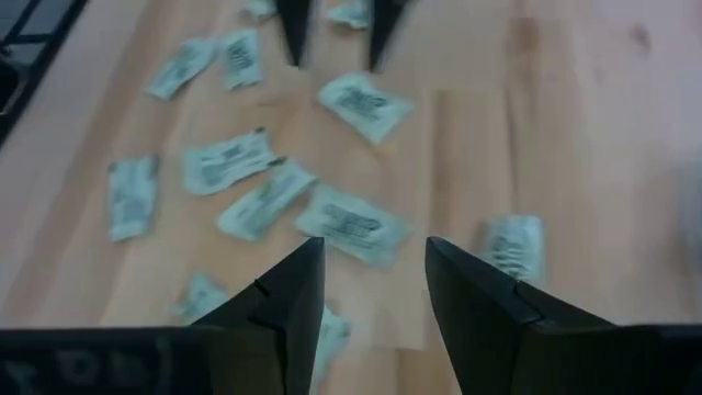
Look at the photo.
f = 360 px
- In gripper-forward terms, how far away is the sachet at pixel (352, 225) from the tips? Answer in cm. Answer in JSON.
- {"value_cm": 8.0}
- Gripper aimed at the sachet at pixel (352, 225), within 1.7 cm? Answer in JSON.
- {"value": false}
